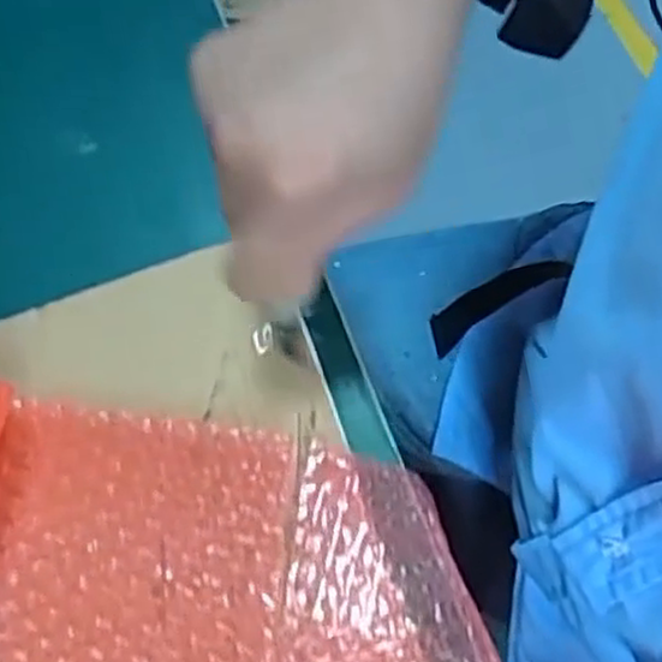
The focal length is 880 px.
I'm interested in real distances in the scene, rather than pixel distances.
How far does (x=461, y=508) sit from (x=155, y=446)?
0.527 meters

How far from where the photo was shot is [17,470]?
35.7 centimetres

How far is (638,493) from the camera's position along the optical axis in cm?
30.2

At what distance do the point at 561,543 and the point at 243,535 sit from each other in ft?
0.416

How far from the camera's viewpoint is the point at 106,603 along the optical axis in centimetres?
33.5

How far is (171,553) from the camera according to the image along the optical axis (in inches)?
13.22

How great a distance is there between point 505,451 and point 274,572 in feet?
0.946

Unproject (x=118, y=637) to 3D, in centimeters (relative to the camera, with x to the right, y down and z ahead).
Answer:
(-7.5, 10.7, 33.0)

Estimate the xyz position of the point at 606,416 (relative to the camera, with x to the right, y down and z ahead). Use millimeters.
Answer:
(95, 29, 302)

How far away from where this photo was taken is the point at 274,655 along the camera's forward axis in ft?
1.039

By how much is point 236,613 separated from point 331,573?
1.40 inches

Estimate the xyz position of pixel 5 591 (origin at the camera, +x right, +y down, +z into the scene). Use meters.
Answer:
(-0.119, 0.094, 0.343)

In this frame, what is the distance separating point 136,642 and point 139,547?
0.105 ft

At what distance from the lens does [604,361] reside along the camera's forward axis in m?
0.294

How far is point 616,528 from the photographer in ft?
1.056

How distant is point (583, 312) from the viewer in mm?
318

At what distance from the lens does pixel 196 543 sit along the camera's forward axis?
0.334 metres

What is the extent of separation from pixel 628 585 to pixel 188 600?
161 millimetres
